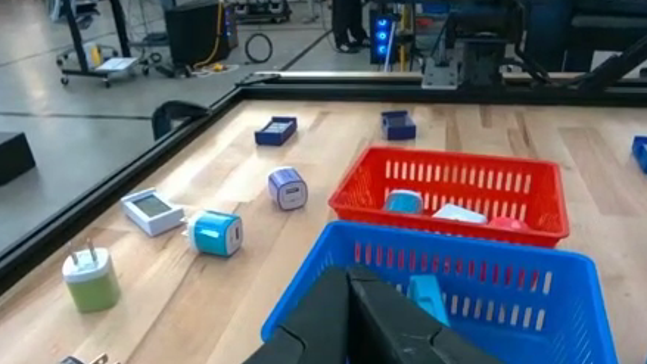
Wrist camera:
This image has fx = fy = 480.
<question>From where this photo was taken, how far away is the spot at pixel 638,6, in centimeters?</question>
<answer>84.3 centimeters</answer>
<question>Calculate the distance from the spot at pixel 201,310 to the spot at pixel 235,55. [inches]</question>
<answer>180.5 inches</answer>
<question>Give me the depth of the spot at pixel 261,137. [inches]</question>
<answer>23.0 inches</answer>
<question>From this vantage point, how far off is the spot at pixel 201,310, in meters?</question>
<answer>0.323 meters</answer>
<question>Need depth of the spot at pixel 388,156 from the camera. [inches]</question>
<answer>16.2 inches</answer>
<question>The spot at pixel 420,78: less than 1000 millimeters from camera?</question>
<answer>yep</answer>
